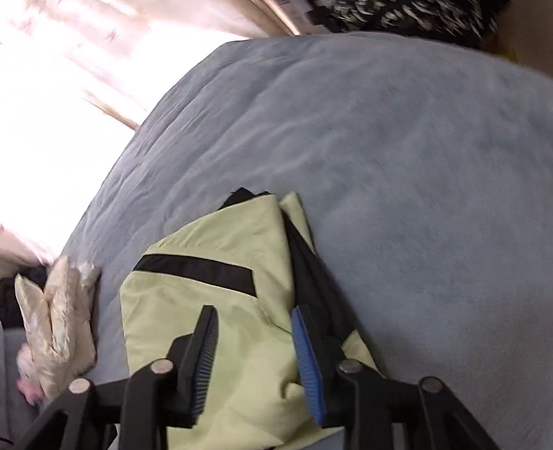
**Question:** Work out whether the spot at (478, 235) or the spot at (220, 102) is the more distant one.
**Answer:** the spot at (220, 102)

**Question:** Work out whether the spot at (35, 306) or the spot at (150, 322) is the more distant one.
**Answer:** the spot at (35, 306)

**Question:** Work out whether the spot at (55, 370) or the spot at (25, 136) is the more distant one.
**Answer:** the spot at (25, 136)

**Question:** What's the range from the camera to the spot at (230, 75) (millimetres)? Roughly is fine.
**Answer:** ~681 millimetres

